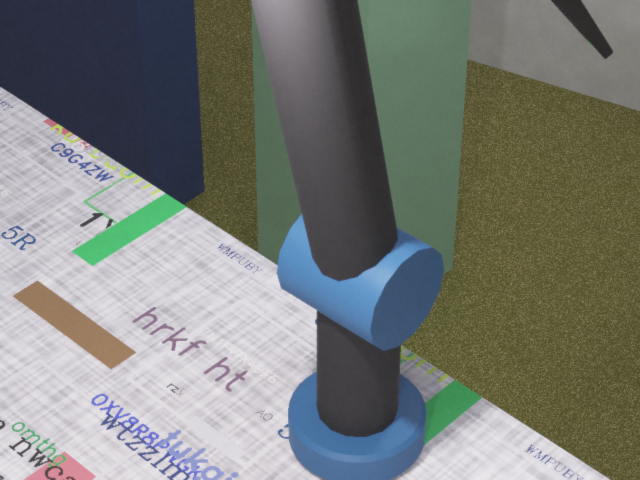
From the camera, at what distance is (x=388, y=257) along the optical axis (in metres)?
1.217

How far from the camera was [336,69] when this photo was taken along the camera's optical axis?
1064mm

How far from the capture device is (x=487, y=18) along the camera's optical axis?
3364 mm

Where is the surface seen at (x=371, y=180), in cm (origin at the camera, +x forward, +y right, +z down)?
(115.5, 3.6, -4.1)

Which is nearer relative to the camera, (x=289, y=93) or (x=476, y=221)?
(x=289, y=93)

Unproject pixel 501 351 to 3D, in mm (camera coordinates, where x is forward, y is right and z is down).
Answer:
(2794, 304, 186)

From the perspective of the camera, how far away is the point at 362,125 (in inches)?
43.85

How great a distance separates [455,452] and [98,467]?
292mm

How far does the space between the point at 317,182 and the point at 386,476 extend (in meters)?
0.308

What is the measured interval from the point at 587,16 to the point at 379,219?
0.294 m

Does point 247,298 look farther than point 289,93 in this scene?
Yes

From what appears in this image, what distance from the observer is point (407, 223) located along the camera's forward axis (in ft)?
9.051

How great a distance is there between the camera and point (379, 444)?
4.374 feet

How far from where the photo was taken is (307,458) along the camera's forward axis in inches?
53.00

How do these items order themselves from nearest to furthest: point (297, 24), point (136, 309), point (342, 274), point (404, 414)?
point (297, 24) → point (342, 274) → point (404, 414) → point (136, 309)

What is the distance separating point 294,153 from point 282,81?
0.071m

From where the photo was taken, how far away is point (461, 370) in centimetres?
276.0

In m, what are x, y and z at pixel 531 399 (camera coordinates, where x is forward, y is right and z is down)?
(2.710, 0.343, 0.259)

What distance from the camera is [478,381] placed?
8.991ft

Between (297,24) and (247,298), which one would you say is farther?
(247,298)

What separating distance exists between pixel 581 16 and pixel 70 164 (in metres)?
0.567

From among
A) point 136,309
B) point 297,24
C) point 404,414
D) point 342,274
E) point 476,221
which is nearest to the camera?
point 297,24

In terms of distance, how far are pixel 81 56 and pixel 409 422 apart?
173.3cm
